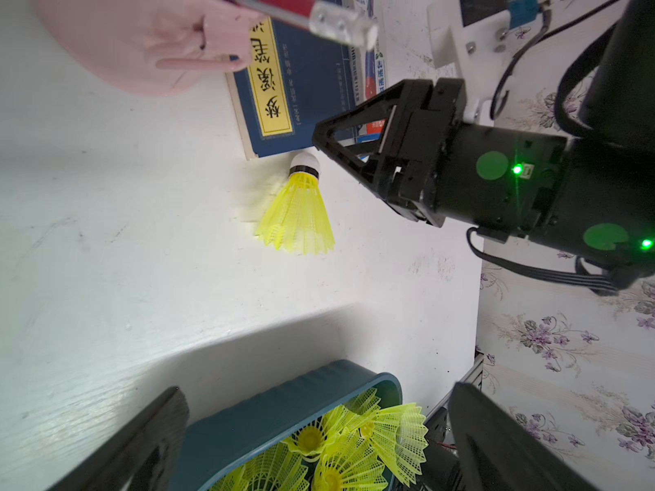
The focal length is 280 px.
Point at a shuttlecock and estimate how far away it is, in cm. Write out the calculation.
Location: (393, 428)
Edge pixels: (380, 409), (424, 461)
Apparent span = sqrt((424 - 380)^2 + (461 - 409)^2) = 68 px
Real span ≈ 6.5 cm
Distance = focal length * real span / apparent span = 280 * 6.5 / 68 = 26.8 cm
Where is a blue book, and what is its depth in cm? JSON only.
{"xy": [295, 89], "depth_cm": 22.6}
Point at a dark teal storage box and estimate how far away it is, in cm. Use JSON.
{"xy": [229, 437], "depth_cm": 18.9}
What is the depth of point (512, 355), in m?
0.653
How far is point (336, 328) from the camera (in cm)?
31.0
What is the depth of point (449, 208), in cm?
16.8
